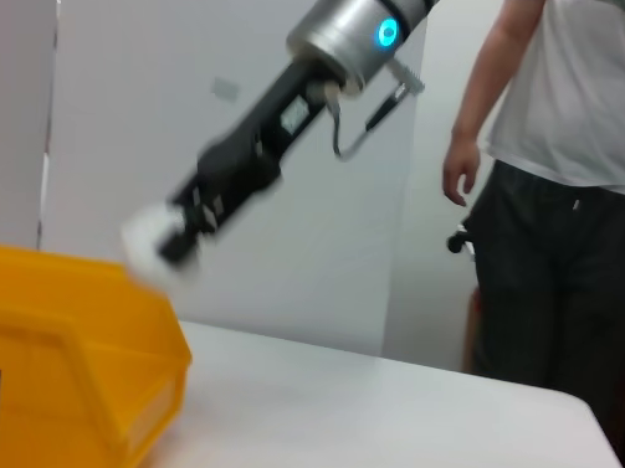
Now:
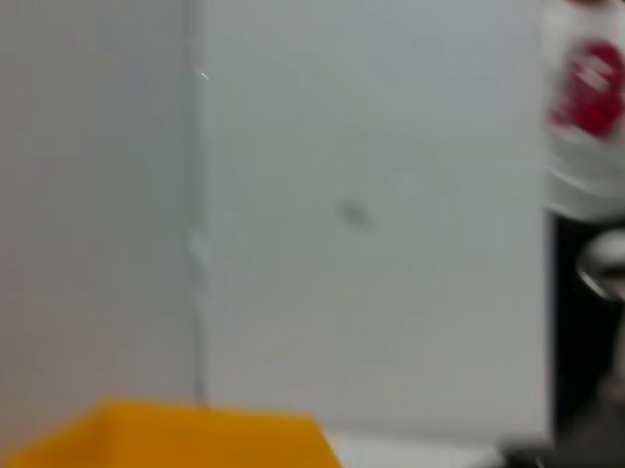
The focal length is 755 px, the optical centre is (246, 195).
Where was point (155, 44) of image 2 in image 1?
out of view
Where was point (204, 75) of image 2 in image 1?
out of view
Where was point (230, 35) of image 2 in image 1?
out of view
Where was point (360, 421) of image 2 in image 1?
[202, 321]
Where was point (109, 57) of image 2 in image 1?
out of view
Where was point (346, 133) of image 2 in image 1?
[232, 18]
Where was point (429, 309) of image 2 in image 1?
[289, 214]
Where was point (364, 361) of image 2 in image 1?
[216, 261]
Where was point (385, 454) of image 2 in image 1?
[224, 350]
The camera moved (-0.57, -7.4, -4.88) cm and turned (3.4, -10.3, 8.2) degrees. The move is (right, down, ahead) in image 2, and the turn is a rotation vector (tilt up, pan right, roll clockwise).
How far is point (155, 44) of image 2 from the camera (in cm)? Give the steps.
Same point in image 1: out of view, so can't triangulate
Depth ≈ 79.0 cm
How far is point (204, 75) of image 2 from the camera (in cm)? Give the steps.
Same point in image 1: out of view, so can't triangulate
Depth ≈ 86.4 cm
